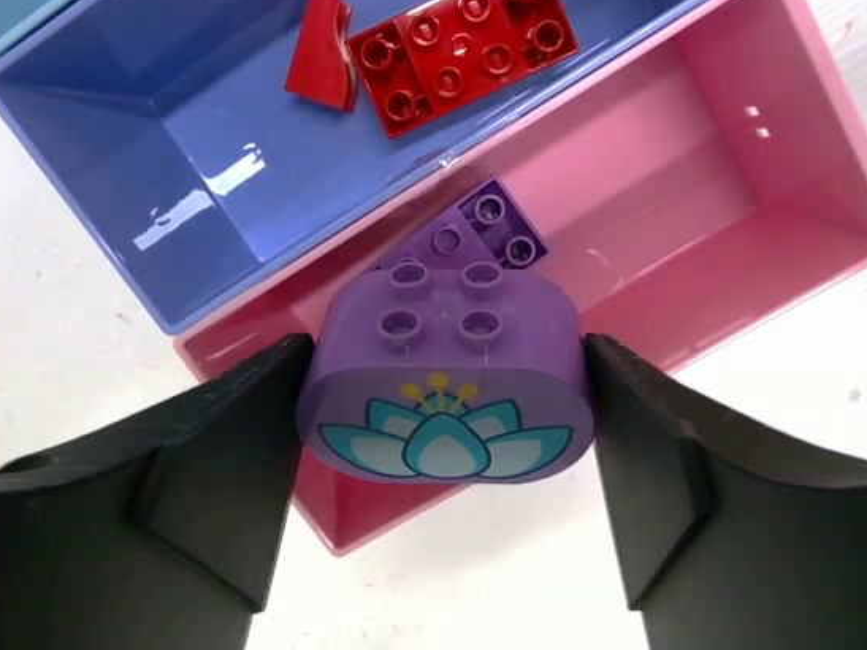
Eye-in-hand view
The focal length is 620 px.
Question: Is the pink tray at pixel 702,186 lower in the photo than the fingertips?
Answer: No.

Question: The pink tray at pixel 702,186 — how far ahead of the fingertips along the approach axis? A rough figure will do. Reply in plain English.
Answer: The pink tray: 0.07 meters.

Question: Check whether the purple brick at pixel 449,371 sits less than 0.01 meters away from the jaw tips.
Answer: no

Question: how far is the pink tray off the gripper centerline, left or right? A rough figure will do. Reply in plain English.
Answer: 0.09 meters right, approximately.

